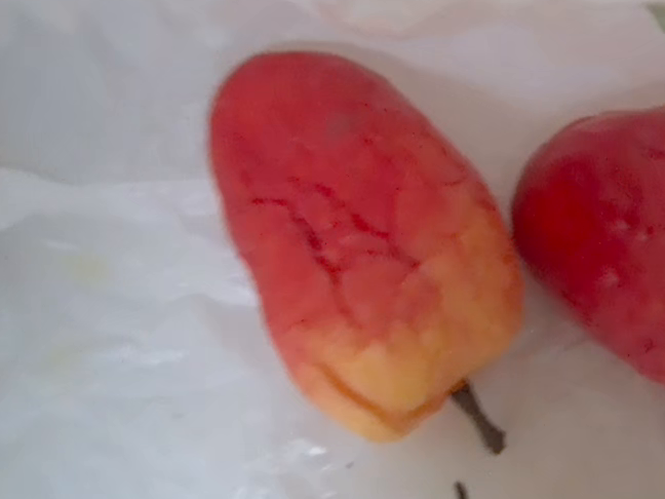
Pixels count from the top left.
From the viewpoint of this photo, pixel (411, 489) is 149 millimetres away.
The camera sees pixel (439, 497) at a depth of 147 millimetres.
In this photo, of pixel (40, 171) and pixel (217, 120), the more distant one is pixel (40, 171).
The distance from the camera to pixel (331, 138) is 123 millimetres.
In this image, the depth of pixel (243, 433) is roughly 165 millimetres.
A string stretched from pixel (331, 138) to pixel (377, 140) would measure 8 millimetres.
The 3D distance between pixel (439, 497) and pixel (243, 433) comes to 48 millimetres.
